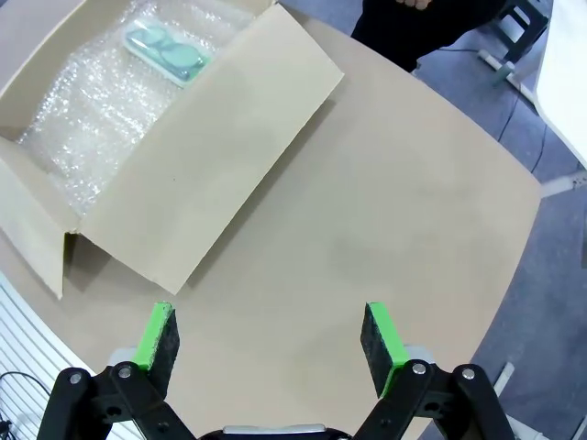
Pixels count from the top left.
The camera depth at the spot at pixel column 500, row 70 is 54.7 inches.
The spot at pixel column 11, row 166 lies at roughly 11.2 inches from the camera.
The depth of the spot at pixel column 296, row 100 is 14.6 inches.
In camera coordinates, the spot at pixel column 325, row 232 has a depth of 15.7 inches.
The distance between the lens and the spot at pixel column 516, row 320 is 51.5 inches.
